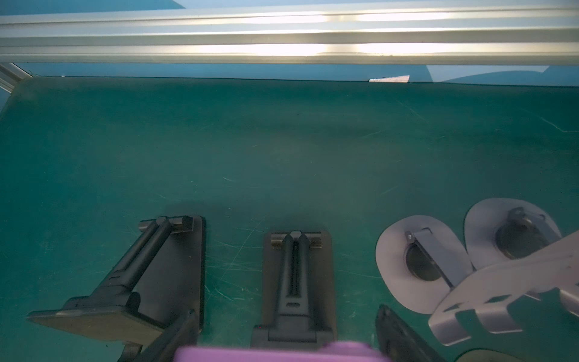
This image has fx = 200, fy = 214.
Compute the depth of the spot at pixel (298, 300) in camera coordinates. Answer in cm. approx. 13.5 centimeters
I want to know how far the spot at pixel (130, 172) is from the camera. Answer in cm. approx. 25.8 centimeters
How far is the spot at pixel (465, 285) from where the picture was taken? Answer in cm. approx. 11.5 centimeters
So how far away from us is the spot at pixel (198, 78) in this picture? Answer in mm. approx. 289 millimeters
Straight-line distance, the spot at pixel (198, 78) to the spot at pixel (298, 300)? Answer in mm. approx. 303 millimeters
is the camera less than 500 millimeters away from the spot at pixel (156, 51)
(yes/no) yes
